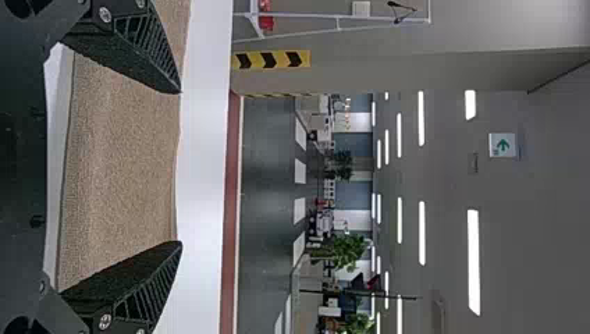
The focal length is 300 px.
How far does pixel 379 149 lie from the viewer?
9.174 meters

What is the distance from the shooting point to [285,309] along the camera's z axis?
5.546 meters

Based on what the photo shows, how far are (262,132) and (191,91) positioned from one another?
3.554m

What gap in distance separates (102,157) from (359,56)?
2063mm

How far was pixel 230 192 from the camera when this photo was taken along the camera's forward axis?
283.3 cm

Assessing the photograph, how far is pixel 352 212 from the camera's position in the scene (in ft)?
31.845

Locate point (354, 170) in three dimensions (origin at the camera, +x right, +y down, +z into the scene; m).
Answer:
(1.765, 0.156, 9.787)

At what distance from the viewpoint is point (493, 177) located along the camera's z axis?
3327mm

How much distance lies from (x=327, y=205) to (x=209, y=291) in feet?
30.985

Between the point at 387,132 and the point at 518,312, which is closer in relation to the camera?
the point at 518,312

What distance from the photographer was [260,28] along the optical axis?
2.040 meters

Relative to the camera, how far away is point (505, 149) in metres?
2.794

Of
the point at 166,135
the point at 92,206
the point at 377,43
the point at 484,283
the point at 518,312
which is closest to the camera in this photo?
the point at 92,206

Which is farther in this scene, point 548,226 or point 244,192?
point 244,192

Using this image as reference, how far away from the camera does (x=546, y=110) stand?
8.097 feet

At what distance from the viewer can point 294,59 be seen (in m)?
2.196

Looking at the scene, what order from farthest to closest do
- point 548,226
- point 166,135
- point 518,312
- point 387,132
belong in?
point 387,132
point 518,312
point 548,226
point 166,135

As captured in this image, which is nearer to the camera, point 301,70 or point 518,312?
point 301,70

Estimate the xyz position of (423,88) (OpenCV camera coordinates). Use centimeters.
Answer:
(110.5, -68.8, 267.8)

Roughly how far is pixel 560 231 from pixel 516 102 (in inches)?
49.30

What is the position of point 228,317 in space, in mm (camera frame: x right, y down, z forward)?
(-654, 1411, 2782)

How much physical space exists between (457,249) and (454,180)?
3.318ft

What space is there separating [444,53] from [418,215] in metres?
5.169
